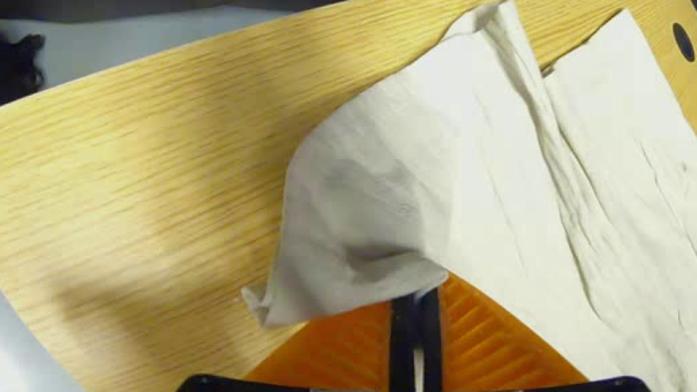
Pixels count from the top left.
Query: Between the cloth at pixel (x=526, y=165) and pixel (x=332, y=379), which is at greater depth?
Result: The cloth at pixel (x=526, y=165) is the farther one.
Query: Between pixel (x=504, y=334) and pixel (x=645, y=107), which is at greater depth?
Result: Pixel (x=645, y=107) is the farther one.
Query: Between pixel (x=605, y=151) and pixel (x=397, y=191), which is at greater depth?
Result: Pixel (x=605, y=151) is the farther one.
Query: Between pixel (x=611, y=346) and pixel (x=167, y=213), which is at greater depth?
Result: Pixel (x=611, y=346) is the farther one.
